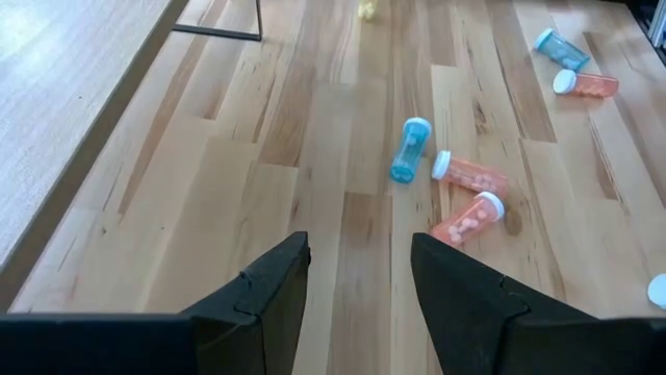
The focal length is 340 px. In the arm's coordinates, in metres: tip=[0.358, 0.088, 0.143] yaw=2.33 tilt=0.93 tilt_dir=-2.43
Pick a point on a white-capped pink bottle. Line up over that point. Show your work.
White-capped pink bottle: pixel (475, 218)
Spot straight below the gripper: (336, 337)
Gap right in the picture ≈ 0.119 m
Gap up in the picture ≈ 0.093 m
Picture right, in the arm's axes = (cos(yaw), sin(yaw)) = (cos(2.33), sin(2.33)) = (-0.688, 0.725)
Picture up, in the arm's axes = (-sin(yaw), cos(yaw)) = (-0.725, -0.688)
Move = gap right · picture right + gap up · picture up = 0.119 · (-0.688, 0.725) + 0.093 · (-0.725, -0.688) = (-0.149, 0.022) m
New position = tip + move = (0.358, 0.088) + (-0.149, 0.022) = (0.209, 0.110) m
Length of the move = √((-0.149)² + 0.022²) = 0.151 m
Lined up to begin with (within 0.02 m)? 0.151 ≥ 0.02, so no
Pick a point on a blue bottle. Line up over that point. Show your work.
Blue bottle: pixel (417, 129)
Spot straight below the gripper: (336, 337)
Gap right in the picture ≈ 0.077 m
Gap up in the picture ≈ 0.180 m
Picture right, in the arm's axes = (cos(yaw), sin(yaw)) = (cos(2.33), sin(2.33)) = (-0.688, 0.725)
Picture up, in the arm's axes = (-sin(yaw), cos(yaw)) = (-0.725, -0.688)
Move = gap right · picture right + gap up · picture up = 0.077 · (-0.688, 0.725) + 0.180 · (-0.725, -0.688) = (-0.183, -0.068) m
New position = tip + move = (0.358, 0.088) + (-0.183, -0.068) = (0.175, 0.020) m
Length of the move = √((-0.183)² + (-0.068)²) = 0.195 m
Lined up to begin with (within 0.02 m)? 0.195 ≥ 0.02, so no
